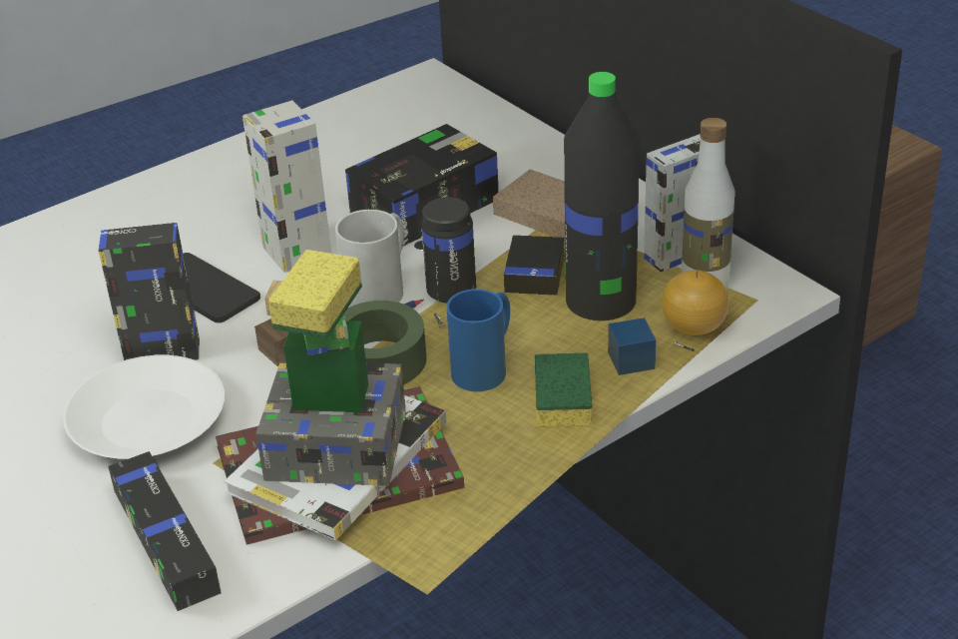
**Question:** nearer the camera? the spot at x=891, y=162 or the spot at x=21, y=131
**Answer:** spot at x=891, y=162

**Question:** nearer the camera? the spot at x=765, y=369 or the cube located at x=632, y=345
**Answer:** cube located at x=632, y=345

**Question:** nearer the camera? the box located at x=534, y=265 or the spot at x=328, y=431
**Answer:** spot at x=328, y=431

**Question:** nearer the camera? the spot at x=653, y=253 or the spot at x=289, y=501
**Answer:** spot at x=289, y=501

**Question:** Checking: how far is the cube located at x=632, y=345 from the box located at x=534, y=265? I need it in m. Leave out the unit.
**Answer:** 0.22

**Question:** What's the depth to the spot at x=91, y=244? I need it in m. Leave out the unit.
**Answer:** 2.07

**Question:** Work out how far the spot at x=891, y=162 is from the spot at x=91, y=244. I need it in m. Leave out the unit.
**Answer:** 1.50

